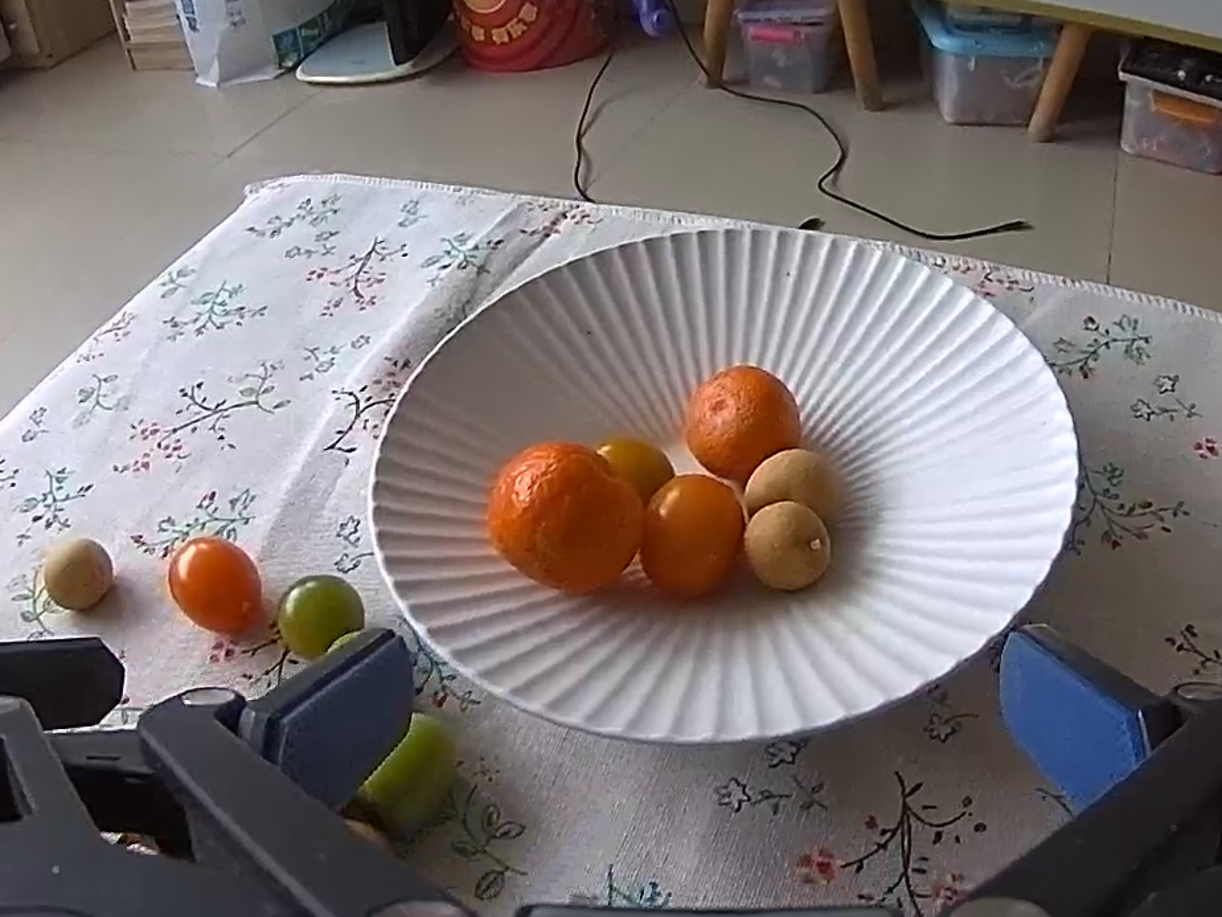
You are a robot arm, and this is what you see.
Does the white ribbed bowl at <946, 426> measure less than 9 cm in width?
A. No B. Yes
A
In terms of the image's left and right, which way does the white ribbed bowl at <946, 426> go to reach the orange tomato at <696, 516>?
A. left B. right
A
